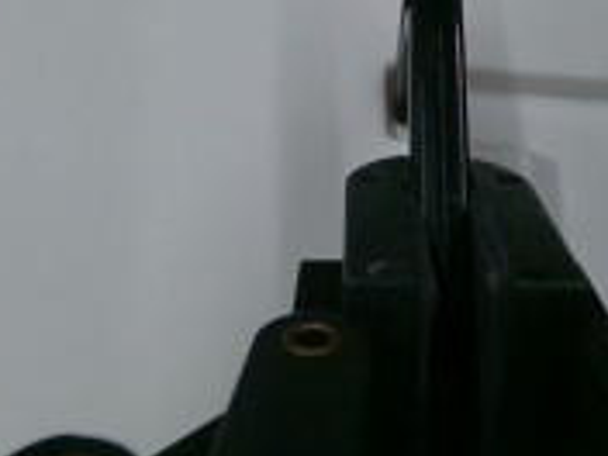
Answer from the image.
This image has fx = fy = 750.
- When you look at this picture and think about how far things are from the camera, which would you say is nearer, the thin black handle at (430, 50) or the spot at pixel (198, 174)?
- The thin black handle at (430, 50)
- When you look at this picture and think about how far things are from the camera, which would you say is nearer, the spot at pixel (95, 222) or the spot at pixel (540, 257)?
- The spot at pixel (540, 257)
- When you look at this picture and think about how far things are from the camera, which would you say is nearer, the spot at pixel (602, 160) or the spot at pixel (67, 364)?
- The spot at pixel (67, 364)
- how far is it the spot at pixel (312, 215) to the thin black handle at (430, 50)
- 0.037 metres
- I'd like the distance from the camera to the spot at pixel (312, 215).
- 0.126 metres
- How far does the camera sit from the spot at pixel (250, 60)?
- 0.141 metres
- What is the Euclidean distance between the spot at pixel (250, 60) and the spot at pixel (540, 257)?
- 0.081 metres
